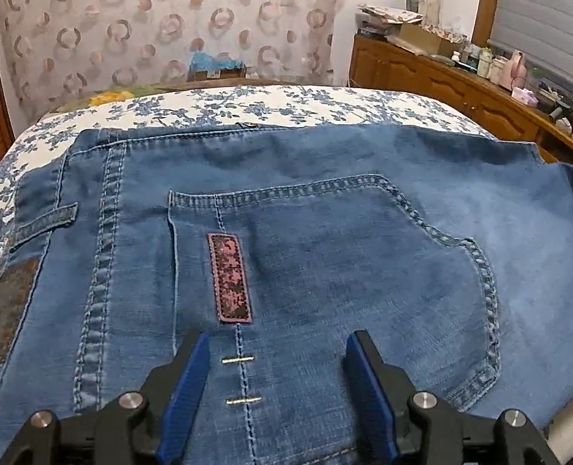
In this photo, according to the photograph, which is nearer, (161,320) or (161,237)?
(161,320)

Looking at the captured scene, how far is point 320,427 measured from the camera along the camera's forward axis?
9.0cm

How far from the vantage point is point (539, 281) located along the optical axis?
14.9 cm

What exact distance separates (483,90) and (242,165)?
1.50 meters

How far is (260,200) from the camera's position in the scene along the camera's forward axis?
17.5cm

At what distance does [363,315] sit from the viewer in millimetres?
131

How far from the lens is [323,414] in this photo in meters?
0.09

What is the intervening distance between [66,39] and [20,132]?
2.278 ft

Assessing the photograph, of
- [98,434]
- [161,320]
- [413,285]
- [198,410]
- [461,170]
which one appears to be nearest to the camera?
[98,434]

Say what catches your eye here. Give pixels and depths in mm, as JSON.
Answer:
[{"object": "blue-flowered white quilt", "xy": [260, 104], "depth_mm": 354}]

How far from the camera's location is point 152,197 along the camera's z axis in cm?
16.3

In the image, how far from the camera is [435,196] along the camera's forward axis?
0.675ft

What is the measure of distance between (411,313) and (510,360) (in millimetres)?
56

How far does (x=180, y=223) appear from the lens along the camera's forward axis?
0.509ft

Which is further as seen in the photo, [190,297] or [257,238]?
[257,238]

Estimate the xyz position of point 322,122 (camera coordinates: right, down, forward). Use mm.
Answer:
(38, -118, 330)

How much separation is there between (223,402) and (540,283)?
0.18 metres

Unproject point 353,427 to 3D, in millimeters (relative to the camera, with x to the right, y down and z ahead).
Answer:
(22, 63, 89)
